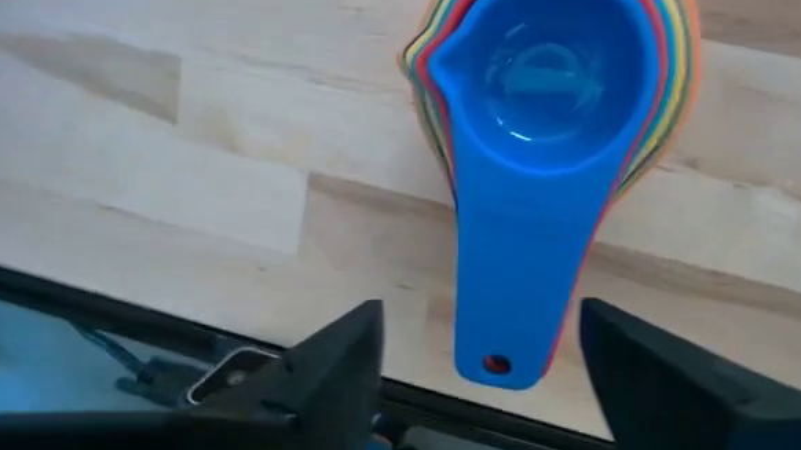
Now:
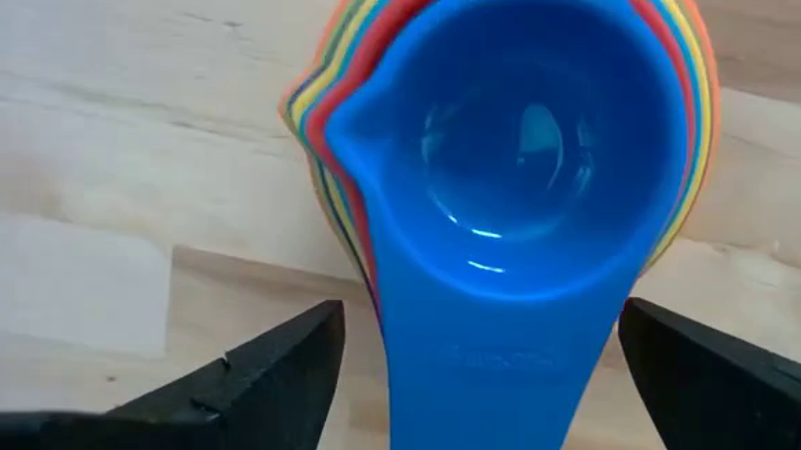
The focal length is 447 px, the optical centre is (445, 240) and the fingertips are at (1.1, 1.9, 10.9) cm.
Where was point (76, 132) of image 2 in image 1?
[244, 88]
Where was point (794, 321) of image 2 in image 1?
out of view
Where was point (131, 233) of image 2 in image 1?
[280, 162]
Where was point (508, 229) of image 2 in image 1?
[539, 135]
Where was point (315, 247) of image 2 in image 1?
[411, 173]
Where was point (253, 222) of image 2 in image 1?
[365, 154]
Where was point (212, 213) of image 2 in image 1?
[337, 148]
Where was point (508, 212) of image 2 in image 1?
[542, 123]
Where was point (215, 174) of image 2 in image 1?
[340, 118]
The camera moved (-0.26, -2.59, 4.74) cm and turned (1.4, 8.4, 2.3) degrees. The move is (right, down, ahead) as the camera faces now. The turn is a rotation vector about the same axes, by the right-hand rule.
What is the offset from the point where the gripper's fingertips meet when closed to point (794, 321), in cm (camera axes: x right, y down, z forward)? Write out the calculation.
In image 1: out of view, so can't triangulate
Depth by eye ≈ 16.1 cm
Right of the camera = (x - centre x) · depth / focal length = (794 - 445) · 16.1 / 447 = 12.6 cm
Down from the camera = (y - centre y) · depth / focal length = (321 - 240) · 16.1 / 447 = 2.9 cm
From the fingertips = (right, down, depth) - fingertips = (12.6, 2.9, 16.1) - (1.1, 1.9, 10.9) = (11.5, 1.0, 5.2) cm
Would the fingertips close on that exact spot? no
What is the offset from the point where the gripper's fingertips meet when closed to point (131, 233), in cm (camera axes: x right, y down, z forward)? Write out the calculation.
In image 1: (280, 162)
Lens distortion: small
With the camera's turn undone = (280, 162) rotated by (-1.4, -8.4, -2.3) degrees = (198, 177)
Disparity in x = 198 - 131 = 67 px
Pixels from centre = 198 - 445 = -247 px
Depth = (focal length · move right - pixels from centre · move ahead) / disparity = (447 · (-0.26) - (-247) · 4.74) / 67 = (-116.22 - (-1170.78)) / 67 = 1054.56 / 67 = 15.7 cm
Right of the camera ≈ -11.2 cm
Down from the camera ≈ -0.3 cm
From the fingertips = (right, down, depth) - fingertips = (-11.2, -0.3, 15.7) - (1.1, 1.9, 10.9) = (-12.3, -2.2, 4.8) cm
Would the fingertips close on that exact spot? no
